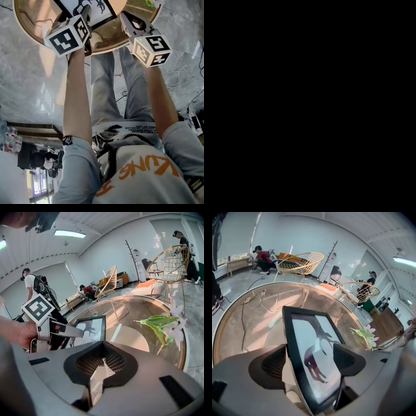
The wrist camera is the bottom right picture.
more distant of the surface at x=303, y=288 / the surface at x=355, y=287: The surface at x=355, y=287
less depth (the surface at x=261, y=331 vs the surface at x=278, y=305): The surface at x=261, y=331
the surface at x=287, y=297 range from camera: 0.910m
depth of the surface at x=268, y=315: 0.575m
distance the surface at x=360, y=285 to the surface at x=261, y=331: 3.455m
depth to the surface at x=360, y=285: 2.190m
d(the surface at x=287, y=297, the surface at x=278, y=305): 0.238m
